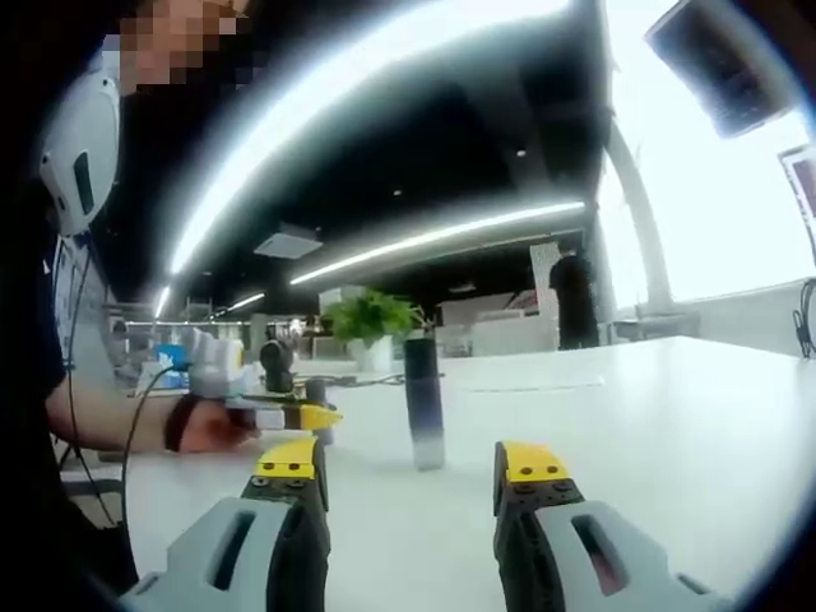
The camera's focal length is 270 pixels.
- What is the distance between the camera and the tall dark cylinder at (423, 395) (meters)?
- Around 0.22 m.
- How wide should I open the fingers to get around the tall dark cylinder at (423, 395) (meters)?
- Maybe 0.03 m.
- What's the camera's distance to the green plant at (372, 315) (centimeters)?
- The green plant at (372, 315) sits about 94 cm away.
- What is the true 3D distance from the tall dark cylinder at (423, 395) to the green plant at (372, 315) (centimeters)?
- Straight line: 74 cm.
